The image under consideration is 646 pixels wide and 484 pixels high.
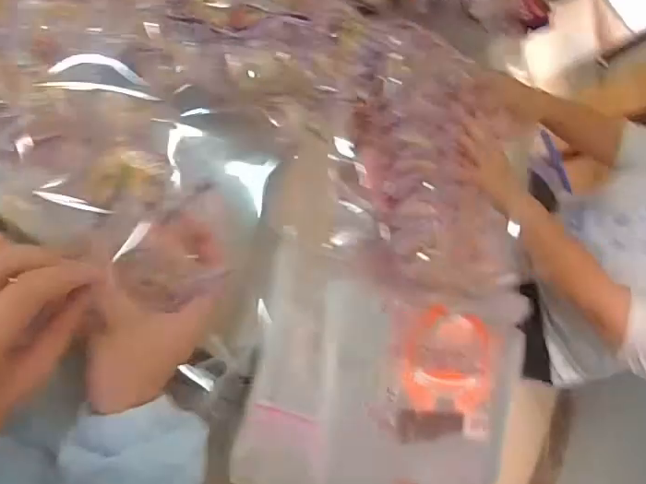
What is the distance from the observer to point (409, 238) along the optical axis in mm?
645

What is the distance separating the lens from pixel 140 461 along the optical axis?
0.304 m

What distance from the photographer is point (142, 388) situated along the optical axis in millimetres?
347

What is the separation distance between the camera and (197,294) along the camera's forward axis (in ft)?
1.180

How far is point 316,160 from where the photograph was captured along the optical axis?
646 mm

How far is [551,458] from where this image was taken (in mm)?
2106

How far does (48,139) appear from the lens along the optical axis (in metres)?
0.442

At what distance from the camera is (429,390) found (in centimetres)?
67.4

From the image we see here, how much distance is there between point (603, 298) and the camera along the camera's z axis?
787 mm
